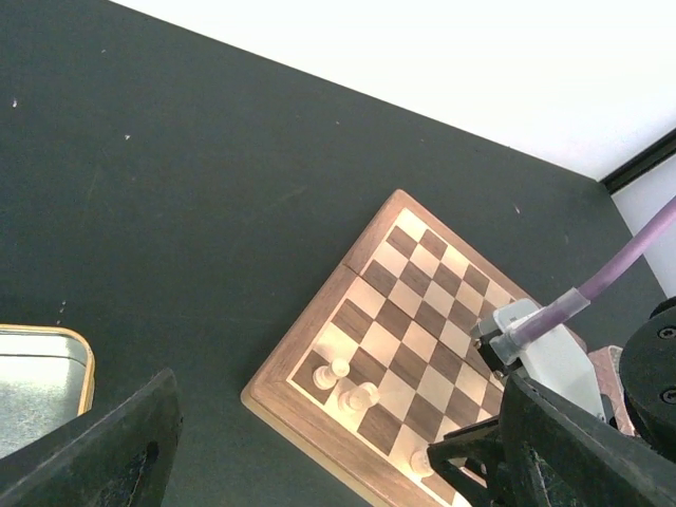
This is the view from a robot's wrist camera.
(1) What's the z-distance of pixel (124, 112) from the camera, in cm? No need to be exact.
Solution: That's 38 centimeters.
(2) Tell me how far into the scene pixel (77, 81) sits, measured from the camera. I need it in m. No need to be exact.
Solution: Looks like 0.38 meters.
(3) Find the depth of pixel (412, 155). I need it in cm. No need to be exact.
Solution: Maybe 55 centimeters.
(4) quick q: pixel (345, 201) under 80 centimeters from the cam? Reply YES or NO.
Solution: YES
